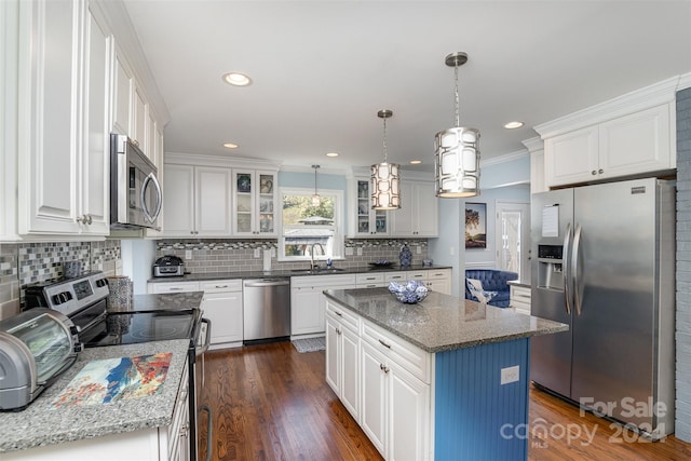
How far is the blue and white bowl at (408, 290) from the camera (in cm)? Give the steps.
Endpoints: (390, 292), (429, 290)
Physical span: about 27.6 cm
Span in the image = sqrt((429 - 390)^2 + (292 - 290)^2) = 39 px
Focal length: about 340 px
Depth = focal length * physical span / span in the image = 340 * 27.6 / 39 = 240.6 cm
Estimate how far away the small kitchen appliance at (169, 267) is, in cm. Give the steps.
Endpoints: (153, 266), (184, 266)
Physical span: about 37.7 cm
Span in the image = 184 - 153 = 31 px
Depth = focal length * physical span / span in the image = 340 * 37.7 / 31 = 413.5 cm
